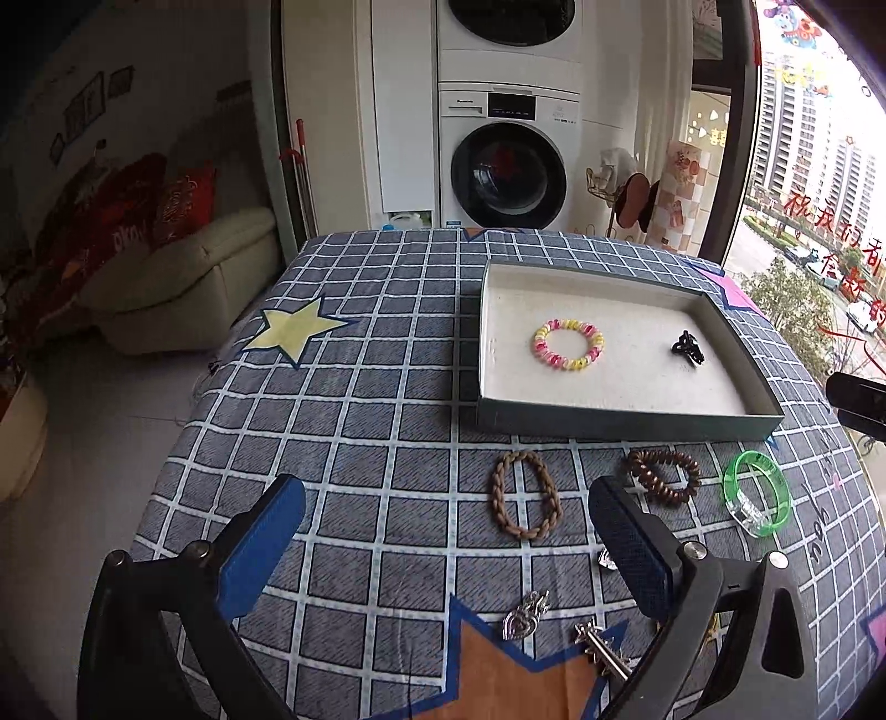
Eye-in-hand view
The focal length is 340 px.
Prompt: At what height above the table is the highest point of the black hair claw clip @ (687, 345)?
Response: It reaches 24mm.

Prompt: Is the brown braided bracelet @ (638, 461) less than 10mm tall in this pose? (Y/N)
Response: N.

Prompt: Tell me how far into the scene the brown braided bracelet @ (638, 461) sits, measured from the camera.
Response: Around 199mm.

